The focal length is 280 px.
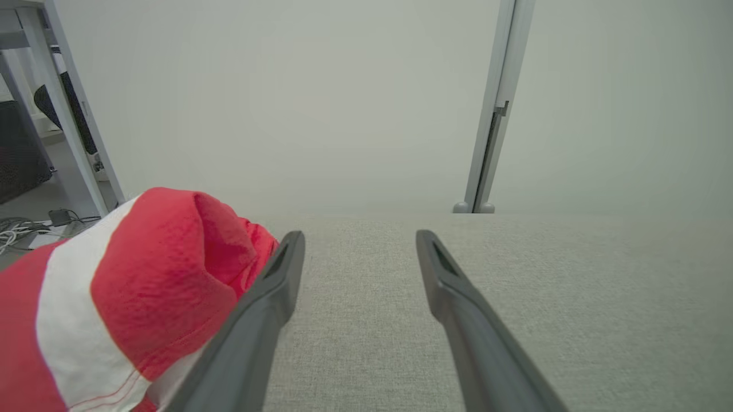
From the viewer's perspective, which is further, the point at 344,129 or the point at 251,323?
the point at 344,129

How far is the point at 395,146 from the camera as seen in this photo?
707 millimetres

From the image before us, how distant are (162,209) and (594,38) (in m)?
0.834

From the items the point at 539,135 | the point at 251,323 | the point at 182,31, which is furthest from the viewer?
the point at 539,135

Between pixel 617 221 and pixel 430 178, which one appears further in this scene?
pixel 430 178

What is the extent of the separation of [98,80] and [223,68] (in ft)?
1.012

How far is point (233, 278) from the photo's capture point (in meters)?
0.209

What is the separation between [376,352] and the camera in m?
0.222

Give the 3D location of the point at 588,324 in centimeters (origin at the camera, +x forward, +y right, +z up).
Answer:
(24.0, 19.6, -9.3)

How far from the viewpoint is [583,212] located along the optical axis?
2.496ft

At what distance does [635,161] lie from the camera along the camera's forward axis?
2.310 ft

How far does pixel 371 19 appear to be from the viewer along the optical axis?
578 millimetres

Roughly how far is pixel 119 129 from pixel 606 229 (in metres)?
1.045

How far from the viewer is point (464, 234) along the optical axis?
38.5cm

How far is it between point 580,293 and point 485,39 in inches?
22.11

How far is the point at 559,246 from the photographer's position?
1.160 ft

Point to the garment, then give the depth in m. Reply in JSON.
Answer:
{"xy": [149, 286], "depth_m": 0.145}

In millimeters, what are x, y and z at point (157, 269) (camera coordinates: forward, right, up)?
(146, -110, -26)
